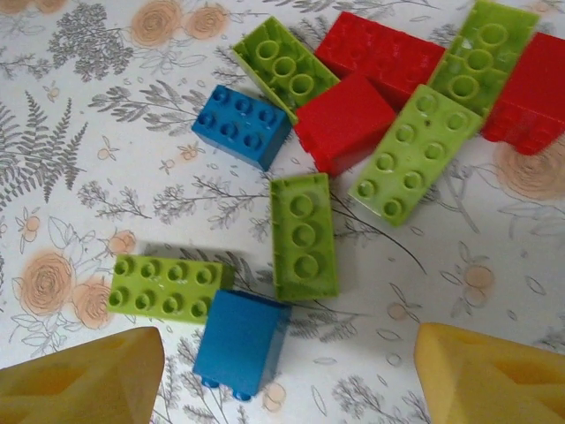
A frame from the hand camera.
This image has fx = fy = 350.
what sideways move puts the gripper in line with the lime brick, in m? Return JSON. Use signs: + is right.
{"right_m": 0.010}
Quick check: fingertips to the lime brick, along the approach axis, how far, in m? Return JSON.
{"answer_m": 0.087}
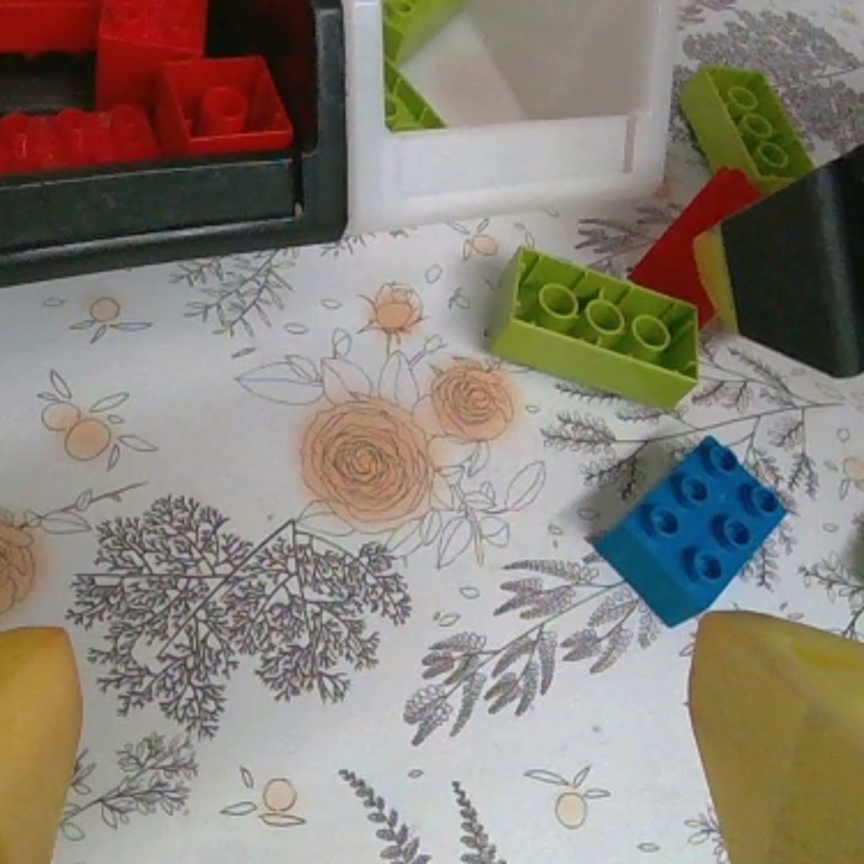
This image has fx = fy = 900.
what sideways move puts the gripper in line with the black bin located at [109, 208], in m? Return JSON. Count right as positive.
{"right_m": -0.071}
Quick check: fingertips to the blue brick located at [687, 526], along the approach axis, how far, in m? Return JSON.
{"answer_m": 0.135}
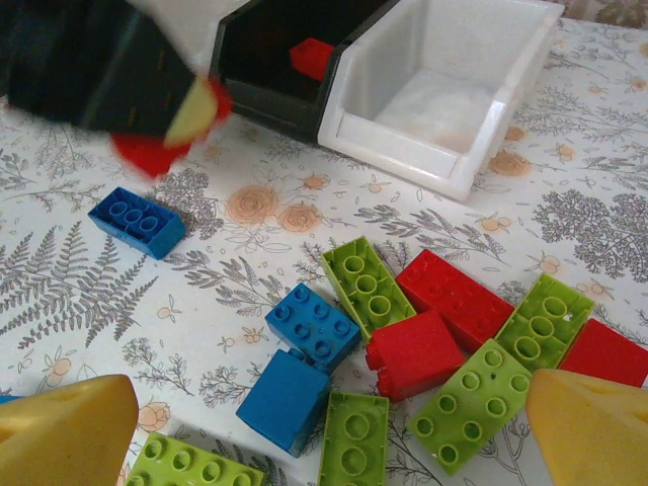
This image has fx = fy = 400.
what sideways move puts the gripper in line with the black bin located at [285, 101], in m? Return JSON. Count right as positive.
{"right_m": -0.033}
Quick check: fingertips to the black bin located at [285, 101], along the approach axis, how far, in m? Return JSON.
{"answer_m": 0.266}
